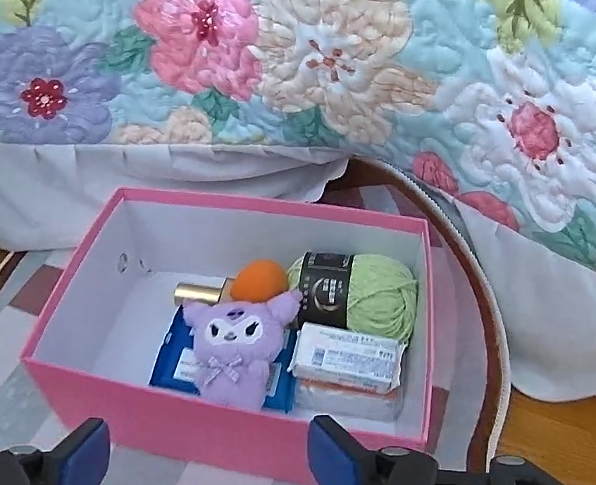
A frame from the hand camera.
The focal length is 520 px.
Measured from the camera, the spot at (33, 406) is 0.408 m away.
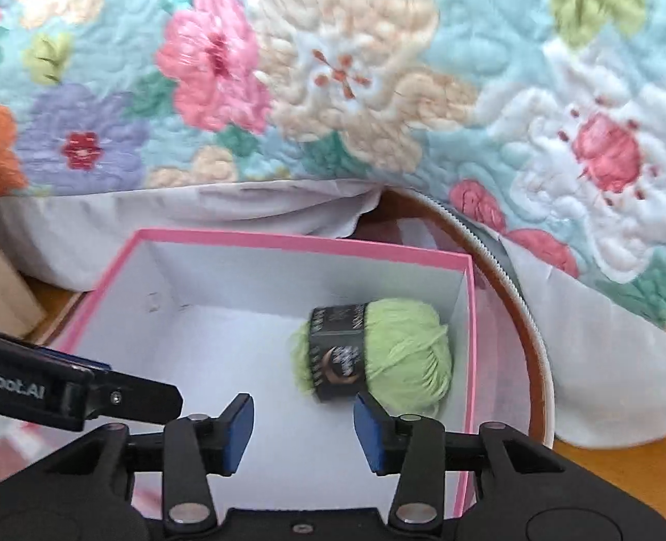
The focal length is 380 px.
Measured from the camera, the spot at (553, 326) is 0.237 m away.
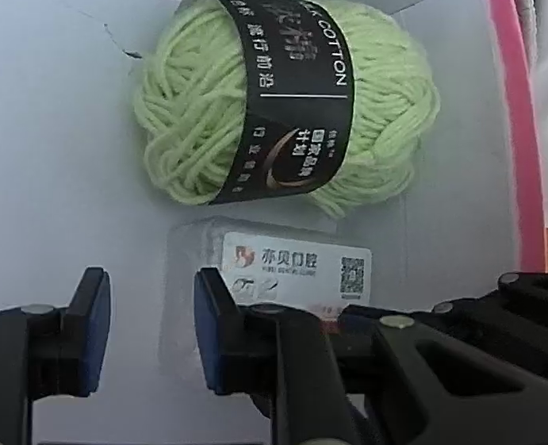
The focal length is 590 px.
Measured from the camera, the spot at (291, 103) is 0.189 m away.
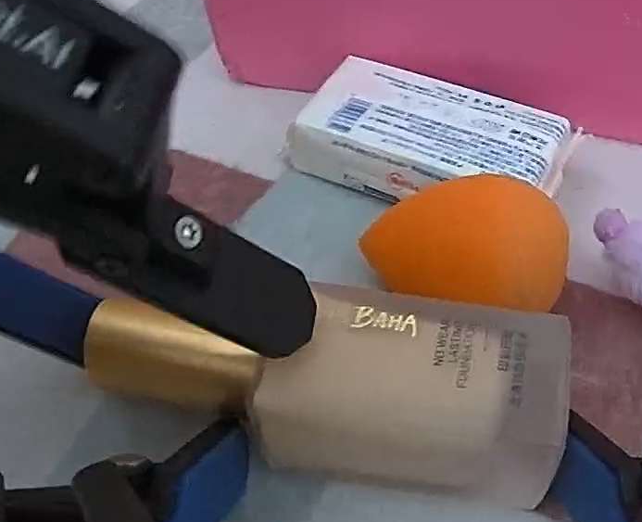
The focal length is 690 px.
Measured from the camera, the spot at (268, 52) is 0.245 m away.
